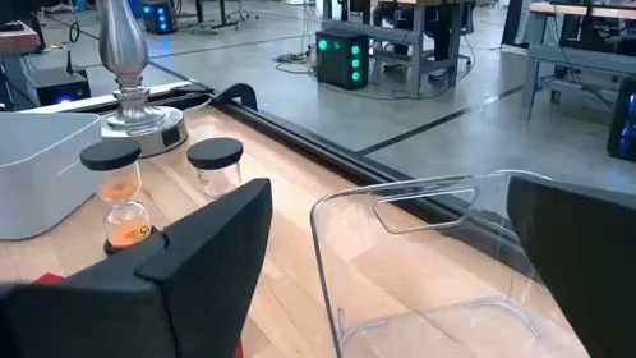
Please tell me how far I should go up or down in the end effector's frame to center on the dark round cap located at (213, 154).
Down 87 mm.
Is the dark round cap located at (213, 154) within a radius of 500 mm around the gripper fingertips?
Yep.
